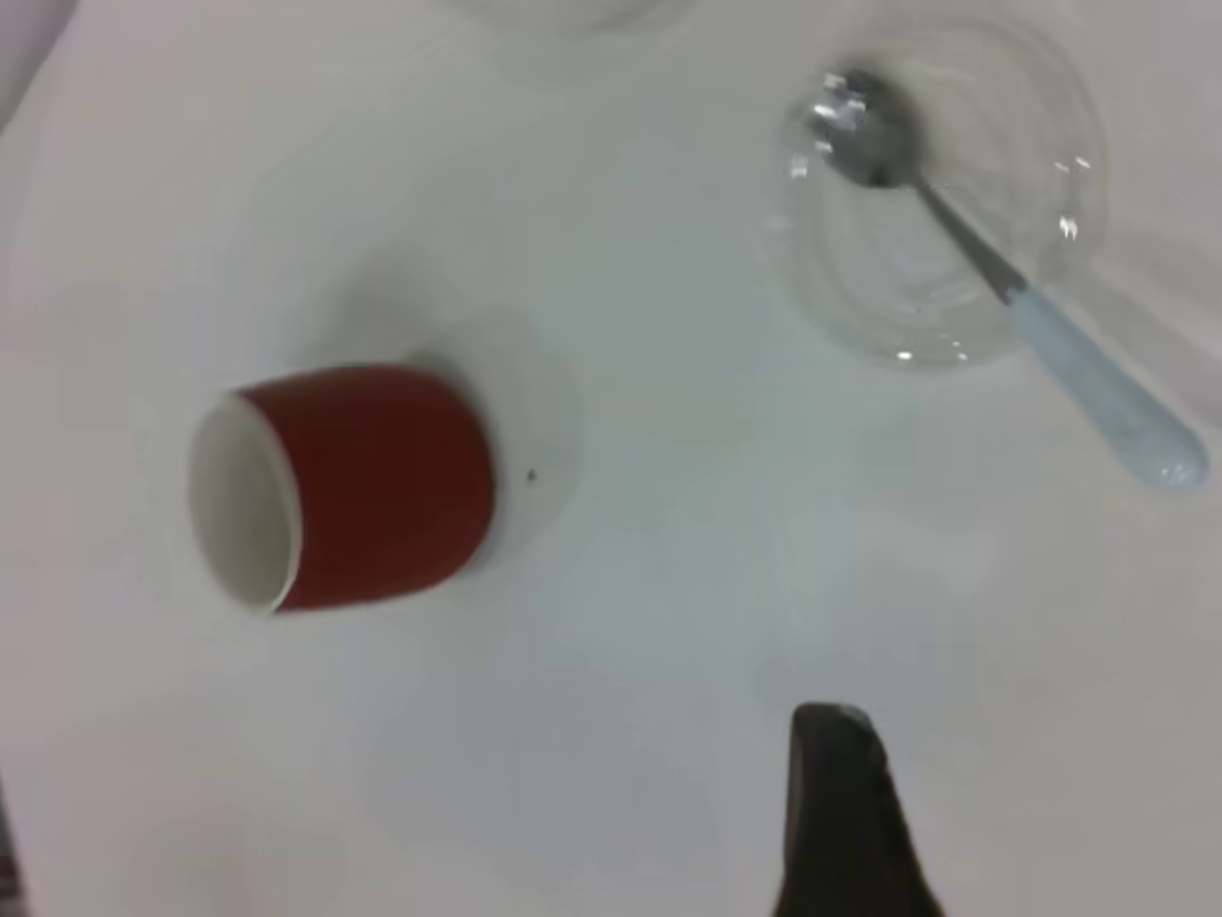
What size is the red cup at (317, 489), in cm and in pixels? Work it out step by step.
True span ≈ 11.3 cm
Edge pixels: (191, 511), (489, 461)
Apparent span = sqrt((489 - 191)^2 + (511 - 461)^2) = 302 px
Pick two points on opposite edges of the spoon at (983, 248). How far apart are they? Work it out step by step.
True span ≈ 14.2 cm
Edge pixels: (821, 84), (1207, 475)
Apparent span = sqrt((1207 - 821)^2 + (475 - 84)^2) = 549 px
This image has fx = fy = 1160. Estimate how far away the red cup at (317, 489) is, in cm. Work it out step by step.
Depth = focal length * true span / apparent span = 1160 * 11.3 / 302 = 43.4 cm
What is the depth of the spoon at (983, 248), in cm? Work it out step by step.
Depth = focal length * true span / apparent span = 1160 * 14.2 / 549 = 30.0 cm
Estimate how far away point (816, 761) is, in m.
0.109
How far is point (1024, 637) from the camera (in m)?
0.313
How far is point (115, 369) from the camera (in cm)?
67.3
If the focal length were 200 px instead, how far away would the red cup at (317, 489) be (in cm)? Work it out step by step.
Depth = focal length * true span / apparent span = 200 * 11.3 / 302 = 7.5 cm
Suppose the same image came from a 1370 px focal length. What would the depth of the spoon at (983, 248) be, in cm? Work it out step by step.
Depth = focal length * true span / apparent span = 1370 * 14.2 / 549 = 35.4 cm
